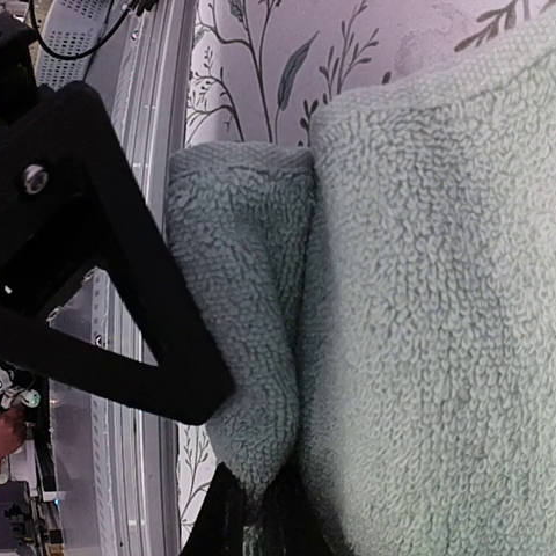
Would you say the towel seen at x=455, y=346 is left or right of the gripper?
Right

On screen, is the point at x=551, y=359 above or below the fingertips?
Above

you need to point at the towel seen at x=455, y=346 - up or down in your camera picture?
Up

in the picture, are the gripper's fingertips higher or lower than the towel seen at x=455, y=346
Lower

